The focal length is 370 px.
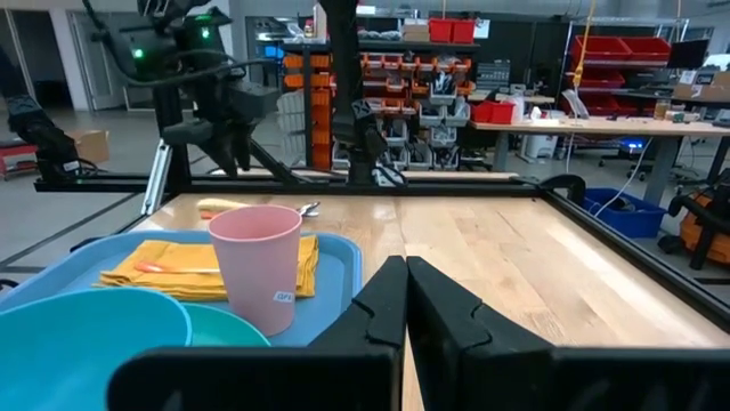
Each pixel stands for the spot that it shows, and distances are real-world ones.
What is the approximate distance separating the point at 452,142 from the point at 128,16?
6.114 feet

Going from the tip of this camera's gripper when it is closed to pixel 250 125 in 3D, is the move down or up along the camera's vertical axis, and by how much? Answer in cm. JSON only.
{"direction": "up", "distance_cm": 12.4}

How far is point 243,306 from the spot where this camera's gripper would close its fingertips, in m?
0.248

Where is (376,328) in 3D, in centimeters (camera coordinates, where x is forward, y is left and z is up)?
(6.3, -0.2, -2.1)

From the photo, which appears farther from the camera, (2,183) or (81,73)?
(81,73)

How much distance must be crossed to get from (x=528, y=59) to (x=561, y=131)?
5.918ft

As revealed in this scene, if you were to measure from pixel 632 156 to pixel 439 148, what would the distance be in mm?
2513

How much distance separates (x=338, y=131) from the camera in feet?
2.240

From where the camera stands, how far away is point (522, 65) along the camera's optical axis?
349.7 cm

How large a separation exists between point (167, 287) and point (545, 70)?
3896 millimetres

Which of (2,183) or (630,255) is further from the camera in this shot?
(2,183)

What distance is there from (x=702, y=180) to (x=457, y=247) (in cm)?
383.5

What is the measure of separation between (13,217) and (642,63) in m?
5.211

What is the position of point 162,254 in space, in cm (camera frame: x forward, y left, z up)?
(44.1, 24.5, -5.6)

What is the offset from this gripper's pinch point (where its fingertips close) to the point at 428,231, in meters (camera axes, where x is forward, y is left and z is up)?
(0.448, -0.082, -0.017)

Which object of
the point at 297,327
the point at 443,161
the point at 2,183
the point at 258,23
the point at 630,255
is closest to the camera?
the point at 297,327

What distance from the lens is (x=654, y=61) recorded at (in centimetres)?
339.2

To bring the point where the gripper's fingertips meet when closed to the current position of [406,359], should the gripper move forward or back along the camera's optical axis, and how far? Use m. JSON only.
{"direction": "forward", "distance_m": 0.193}

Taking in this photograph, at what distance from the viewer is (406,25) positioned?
1.957 m

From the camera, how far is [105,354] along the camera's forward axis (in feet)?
0.839

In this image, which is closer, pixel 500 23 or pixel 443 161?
pixel 443 161

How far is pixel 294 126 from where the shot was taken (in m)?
2.493

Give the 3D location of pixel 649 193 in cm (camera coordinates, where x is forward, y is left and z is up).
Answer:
(246.5, -190.9, 9.5)

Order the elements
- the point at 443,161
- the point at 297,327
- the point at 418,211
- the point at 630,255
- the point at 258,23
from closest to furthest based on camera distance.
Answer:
1. the point at 297,327
2. the point at 630,255
3. the point at 418,211
4. the point at 443,161
5. the point at 258,23

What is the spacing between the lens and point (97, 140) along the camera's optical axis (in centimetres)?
322.1

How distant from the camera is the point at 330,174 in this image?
2.515 feet

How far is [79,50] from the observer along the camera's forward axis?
4.418 m
